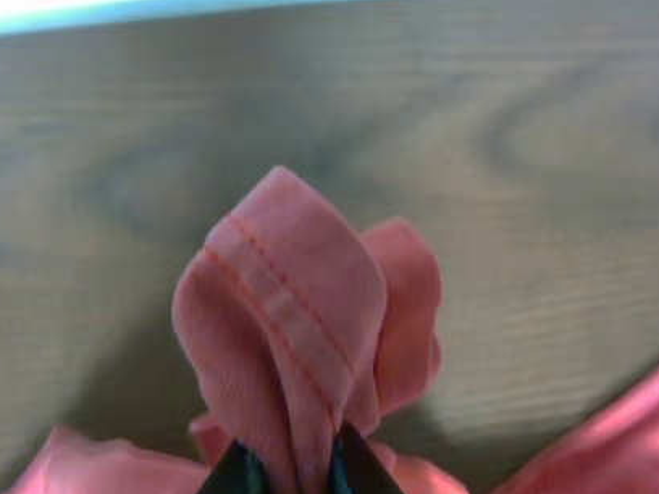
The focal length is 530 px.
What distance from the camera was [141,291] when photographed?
0.244m

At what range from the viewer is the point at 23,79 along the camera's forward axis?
0.264 metres

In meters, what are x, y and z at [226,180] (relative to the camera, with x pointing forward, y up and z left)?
(0.262, 0.034, 0.052)

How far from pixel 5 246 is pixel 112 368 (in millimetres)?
80

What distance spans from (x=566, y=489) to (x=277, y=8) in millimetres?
283

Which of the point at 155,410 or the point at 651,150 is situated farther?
the point at 651,150

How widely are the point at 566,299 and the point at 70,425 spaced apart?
24.4 cm

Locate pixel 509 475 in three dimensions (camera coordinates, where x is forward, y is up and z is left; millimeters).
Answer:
(242, -105, -83)

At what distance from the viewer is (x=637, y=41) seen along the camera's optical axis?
0.312 meters

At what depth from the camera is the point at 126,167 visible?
0.259 metres

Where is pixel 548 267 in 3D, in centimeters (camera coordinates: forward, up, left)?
(27.0, -1.0, -11.0)

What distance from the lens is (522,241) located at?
0.272 meters

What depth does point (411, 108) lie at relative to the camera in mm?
284

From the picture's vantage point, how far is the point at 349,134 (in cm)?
27.6

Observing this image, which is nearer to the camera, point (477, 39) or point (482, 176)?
point (482, 176)

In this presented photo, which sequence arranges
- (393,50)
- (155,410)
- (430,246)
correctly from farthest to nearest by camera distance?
1. (393,50)
2. (430,246)
3. (155,410)

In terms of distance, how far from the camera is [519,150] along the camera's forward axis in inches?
11.22

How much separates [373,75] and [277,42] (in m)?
0.055

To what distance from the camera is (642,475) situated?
0.812 feet

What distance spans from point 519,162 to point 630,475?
16.1 cm

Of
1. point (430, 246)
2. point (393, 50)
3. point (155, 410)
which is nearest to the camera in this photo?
point (155, 410)

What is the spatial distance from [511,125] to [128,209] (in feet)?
0.671

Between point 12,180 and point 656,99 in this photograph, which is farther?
point 656,99
